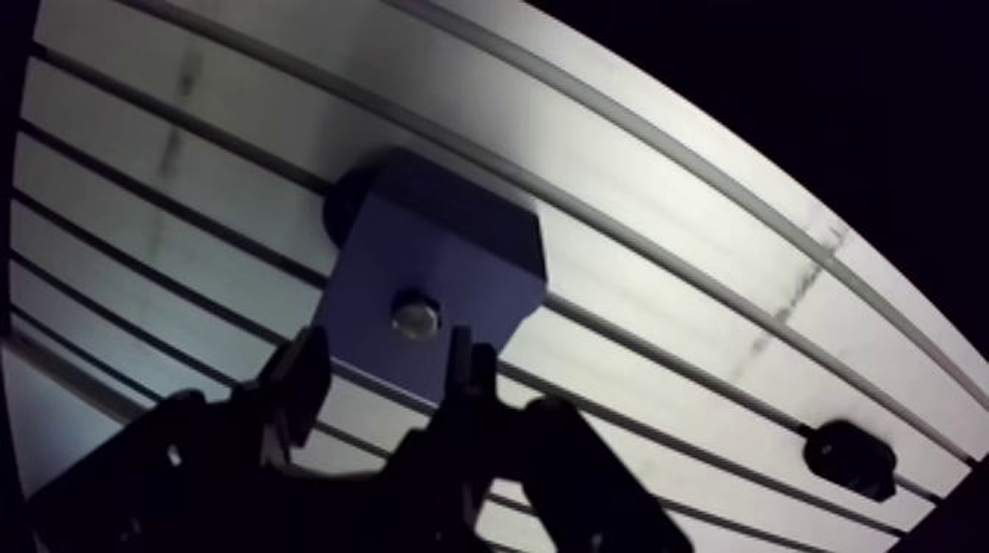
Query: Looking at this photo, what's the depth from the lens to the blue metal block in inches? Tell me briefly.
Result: It's 8.2 in away.
